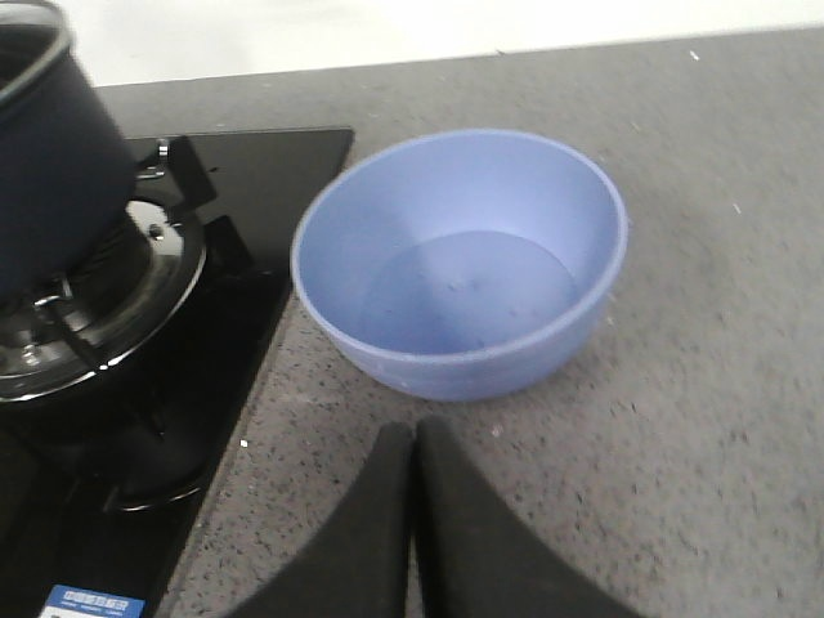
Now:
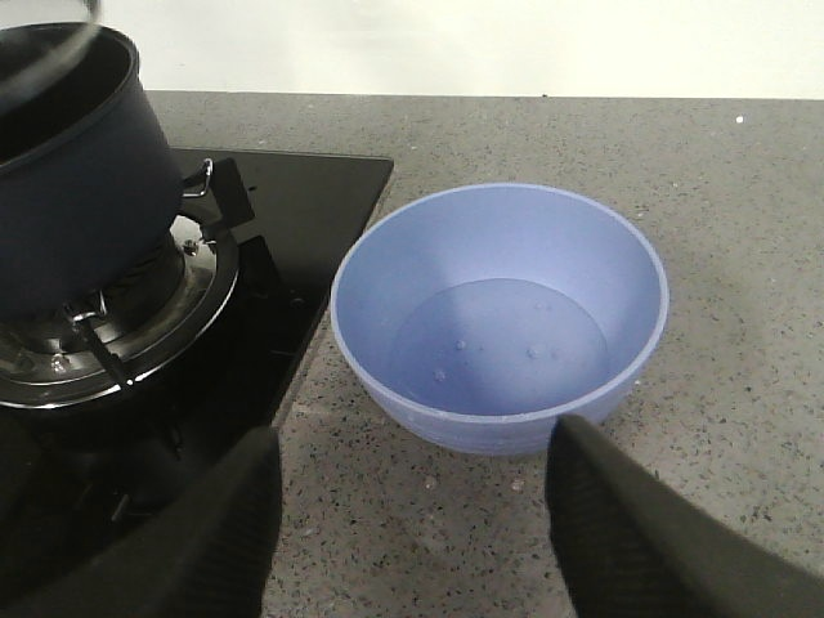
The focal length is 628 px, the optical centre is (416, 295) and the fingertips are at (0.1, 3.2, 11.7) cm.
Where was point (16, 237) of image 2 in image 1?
out of view
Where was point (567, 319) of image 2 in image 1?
[535, 264]
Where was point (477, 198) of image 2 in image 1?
[433, 150]
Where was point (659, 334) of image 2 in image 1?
[619, 259]
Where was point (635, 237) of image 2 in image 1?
[592, 171]
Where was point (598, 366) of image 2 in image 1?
[566, 301]
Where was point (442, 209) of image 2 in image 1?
[399, 164]
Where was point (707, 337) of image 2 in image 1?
[676, 271]
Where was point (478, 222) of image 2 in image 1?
[437, 174]
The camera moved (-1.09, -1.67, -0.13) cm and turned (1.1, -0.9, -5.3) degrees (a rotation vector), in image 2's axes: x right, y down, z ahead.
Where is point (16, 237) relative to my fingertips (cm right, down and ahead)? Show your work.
Match in image 1: out of view, so can't triangulate
Depth ≈ 27.8 cm
Right of the camera ≈ -17.5 cm
Down from the camera ≈ -2.5 cm
From the fingertips = (right, down, depth) - fingertips = (-17.5, -2.5, 27.8) - (0.1, 3.2, 11.7) = (-17.6, -5.7, 16.1) cm
Between the fingers? no
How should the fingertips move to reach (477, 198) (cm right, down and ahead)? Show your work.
Match in image 1: (433, 150)
Lens distortion: small
Corrected for the turn = (433, 150) rotated by (-1.1, 0.9, 5.3) degrees = (455, 165)
Parallax in y = 165 - 198 = -33 px
Pixels from centre = 165 - 295 = -130 px
Depth = (focal length · move down - pixels from centre · move ahead) / parallax = (628 · (-1.67) - (-130) · (-0.13)) / (-33) = (-1048.76 - 16.9) / (-33) = -1065.66 / (-33) = 32.3 cm
Right of the camera = (x - centre x) · depth / focal length = (477 - 416) · 32.3 / 628 = 3.1 cm
Down from the camera = (y - centre y) · depth / focal length = (198 - 295) · 32.3 / 628 = -5.0 cm
From the fingertips = (right, down, depth) - fingertips = (3.1, -5.0, 32.3) - (0.1, 3.2, 11.7) = (3.0, -8.2, 20.6) cm
Between the fingers? no
